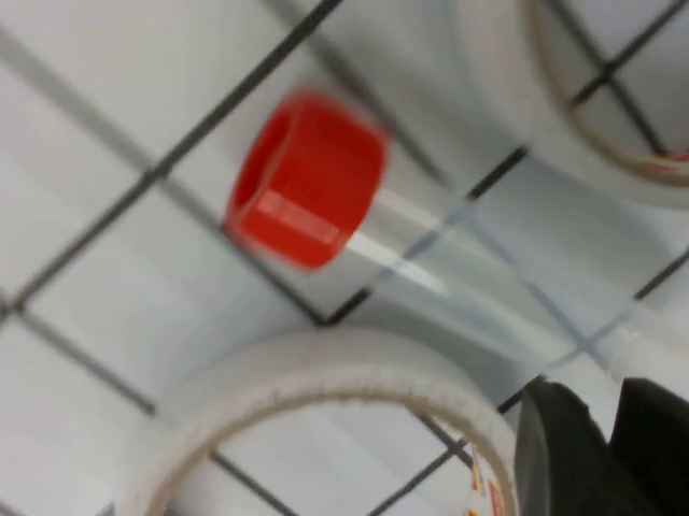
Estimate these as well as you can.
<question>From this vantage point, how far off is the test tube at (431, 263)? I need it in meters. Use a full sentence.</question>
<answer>The test tube at (431, 263) has a depth from the camera of 0.137 meters.</answer>
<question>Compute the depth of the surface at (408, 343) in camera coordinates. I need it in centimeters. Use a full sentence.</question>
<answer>The surface at (408, 343) lies at roughly 13.9 centimeters from the camera.</answer>
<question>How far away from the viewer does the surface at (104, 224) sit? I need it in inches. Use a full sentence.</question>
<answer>From the lens, the surface at (104, 224) is about 4.8 inches away.</answer>
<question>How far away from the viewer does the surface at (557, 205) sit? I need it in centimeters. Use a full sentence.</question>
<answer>The surface at (557, 205) has a depth from the camera of 14.0 centimeters.</answer>
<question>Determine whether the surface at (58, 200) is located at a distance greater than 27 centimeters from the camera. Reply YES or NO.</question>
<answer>NO.</answer>
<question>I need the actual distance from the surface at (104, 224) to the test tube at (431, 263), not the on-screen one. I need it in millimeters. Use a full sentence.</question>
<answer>As the crow flies, the surface at (104, 224) to the test tube at (431, 263) is 64 millimeters.</answer>
